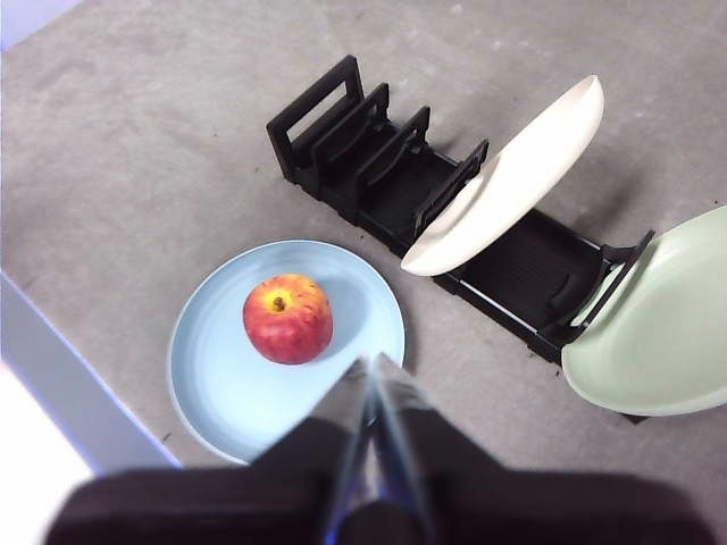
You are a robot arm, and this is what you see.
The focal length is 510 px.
Tell me the coordinates of the apple in the camera's frame of reference, where the axes are x right, y down, z forward, in m. -> [-0.065, 0.031, 0.389]
